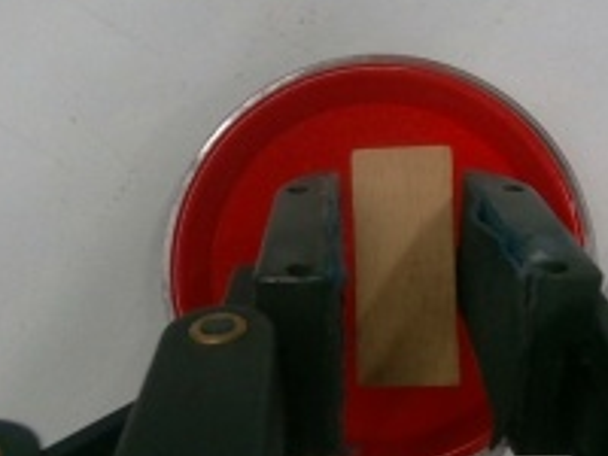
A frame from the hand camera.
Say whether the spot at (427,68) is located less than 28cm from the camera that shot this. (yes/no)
Yes.
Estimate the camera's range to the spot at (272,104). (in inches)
Close to 4.9in.
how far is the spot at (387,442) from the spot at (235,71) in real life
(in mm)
Around 81mm.
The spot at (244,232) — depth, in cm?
That's 12.5cm.
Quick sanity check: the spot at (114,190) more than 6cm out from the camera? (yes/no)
Yes.
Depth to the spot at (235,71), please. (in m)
It's roughly 0.142m from the lens.
